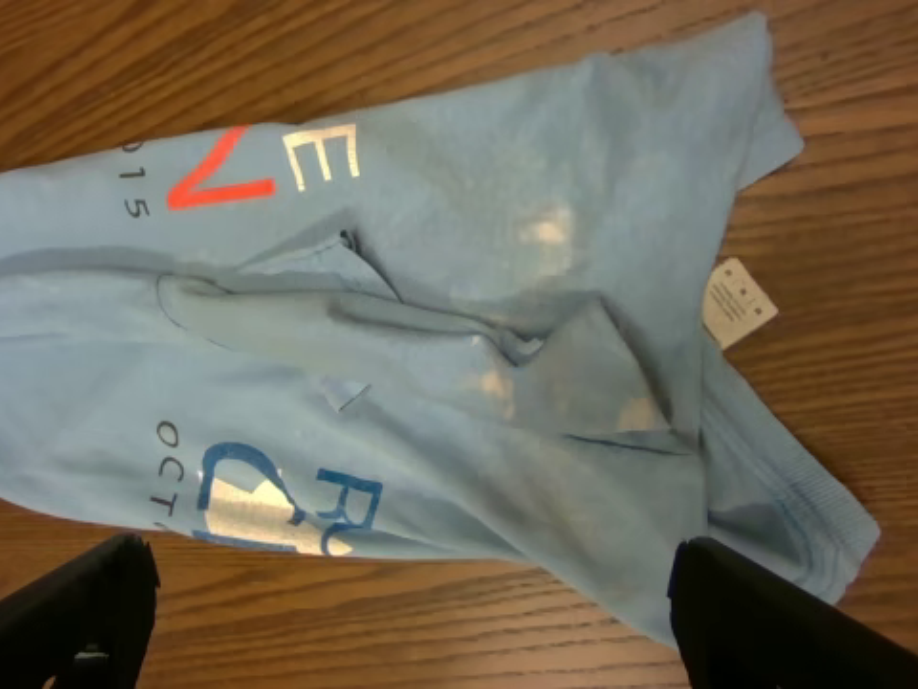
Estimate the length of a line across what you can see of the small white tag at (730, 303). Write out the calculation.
Real span ≈ 2.2 cm
Edge pixels: (706, 322), (756, 283)
Span in pixels = √((756 − 706)² + (322 − 283)²) = 63 px
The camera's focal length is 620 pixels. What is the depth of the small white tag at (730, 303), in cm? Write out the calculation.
Depth = focal length × real span ÷ span in pixels = 620 × 2.2 ÷ 63 = 21.7 cm
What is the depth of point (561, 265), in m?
0.220
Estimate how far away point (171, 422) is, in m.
0.309
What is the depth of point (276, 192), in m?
0.263
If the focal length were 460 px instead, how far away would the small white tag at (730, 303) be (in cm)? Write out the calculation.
Depth = focal length × real span ÷ span in pixels = 460 × 2.2 ÷ 63 = 16.1 cm
